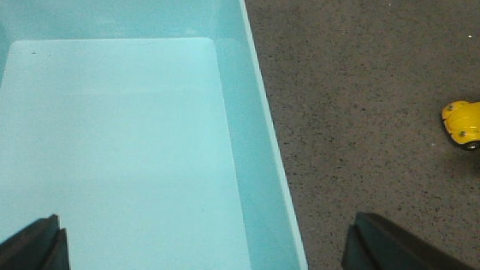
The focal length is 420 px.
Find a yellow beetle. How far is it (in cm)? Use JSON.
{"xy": [459, 114], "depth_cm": 38.7}
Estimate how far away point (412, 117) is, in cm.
42.5
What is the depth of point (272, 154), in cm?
27.0
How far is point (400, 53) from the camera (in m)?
0.479
